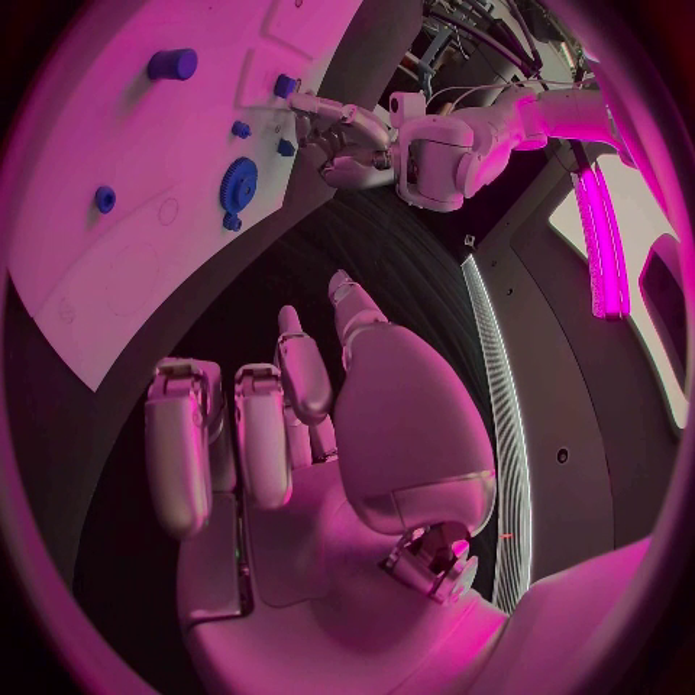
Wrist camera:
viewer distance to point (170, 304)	19.0 cm
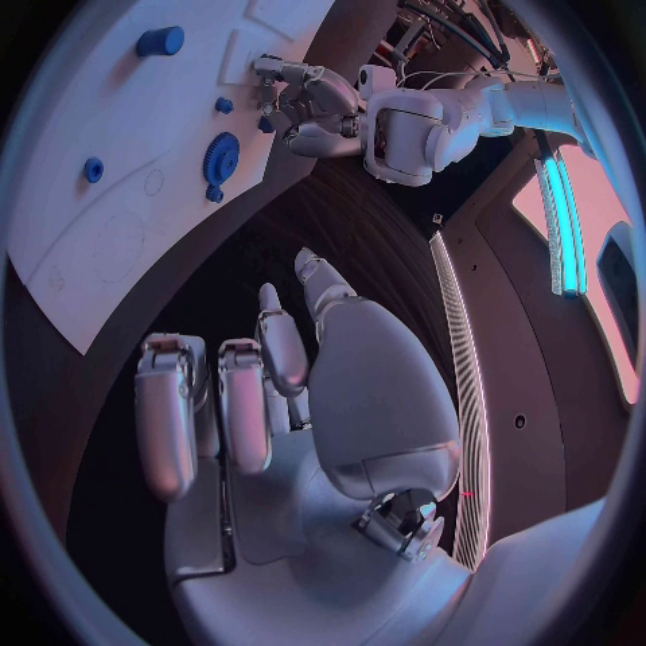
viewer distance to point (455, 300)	151.9 cm
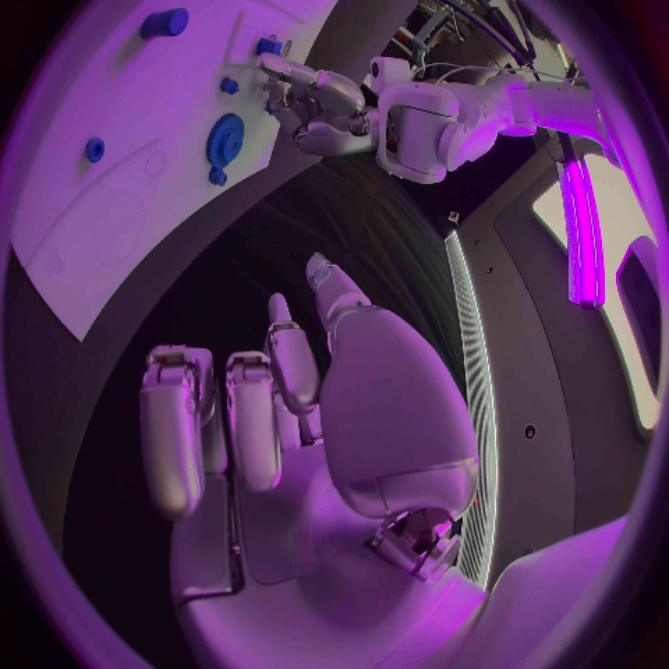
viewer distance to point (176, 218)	17.6 cm
